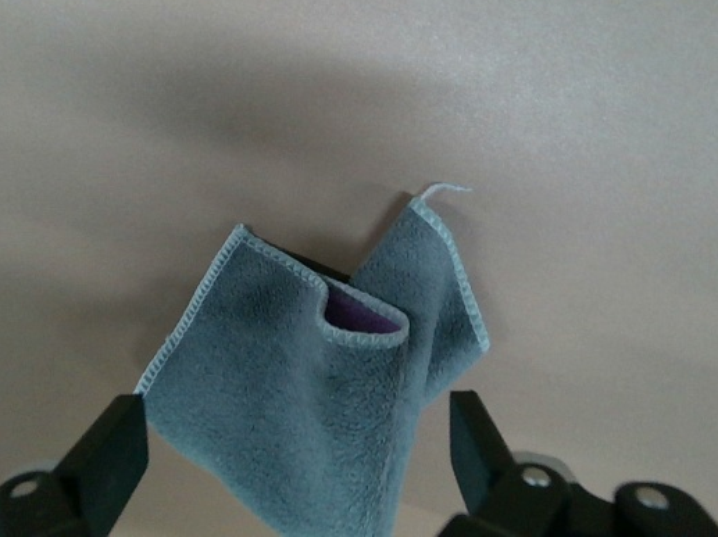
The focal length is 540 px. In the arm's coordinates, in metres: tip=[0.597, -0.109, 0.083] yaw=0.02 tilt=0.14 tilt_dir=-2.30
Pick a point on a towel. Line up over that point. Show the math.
Towel: pixel (293, 378)
Spot straight below the gripper: (315, 342)
Error right in the picture ≈ -0.010 m
Error up in the picture ≈ -0.023 m
Picture right, in the arm's axes = (cos(yaw), sin(yaw)) = (cos(0.02), sin(0.02)) = (1.000, 0.020)
Picture up, in the arm's axes = (-sin(yaw), cos(yaw)) = (-0.020, 1.000)
Move = error right × picture right + error up × picture up = -0.010 × (1.000, 0.020) + (-0.023) × (-0.020, 1.000) = (-0.010, -0.023) m
Goal = tip + move = (0.597, -0.109) + (-0.010, -0.023) = (0.587, -0.132) m
Length of the move = √((-0.010)² + (-0.023)²) = 0.025 m
Lined up already (within 0.02 m)? 0.025 ≥ 0.02, so no
